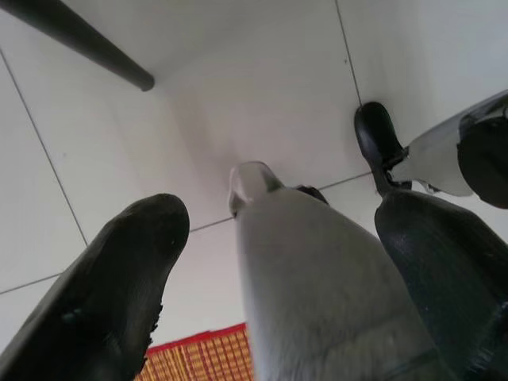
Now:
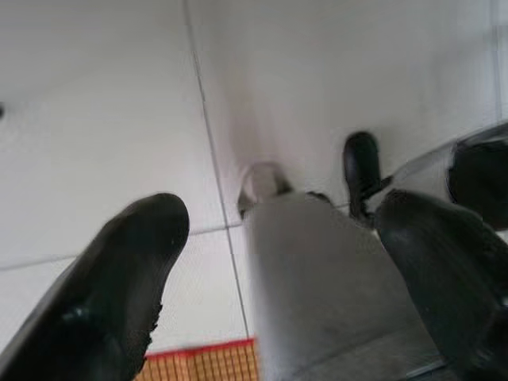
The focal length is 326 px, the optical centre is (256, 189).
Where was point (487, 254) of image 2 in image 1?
on the gripper
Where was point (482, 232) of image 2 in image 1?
on the gripper
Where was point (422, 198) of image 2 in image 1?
on the gripper
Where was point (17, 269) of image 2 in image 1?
hidden
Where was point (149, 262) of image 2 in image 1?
on the gripper
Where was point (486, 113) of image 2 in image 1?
out of view
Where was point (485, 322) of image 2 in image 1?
on the gripper
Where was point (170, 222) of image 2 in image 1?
on the gripper
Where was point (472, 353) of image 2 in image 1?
on the gripper
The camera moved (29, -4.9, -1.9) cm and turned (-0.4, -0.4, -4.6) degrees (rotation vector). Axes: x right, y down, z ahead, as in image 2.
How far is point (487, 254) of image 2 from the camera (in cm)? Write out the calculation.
In image 1: it moves with the camera, so can't triangulate
Depth by eye ≈ 6.3 cm
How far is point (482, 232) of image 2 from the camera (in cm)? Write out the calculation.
In image 1: it moves with the camera, so can't triangulate
Depth by eye ≈ 6.8 cm
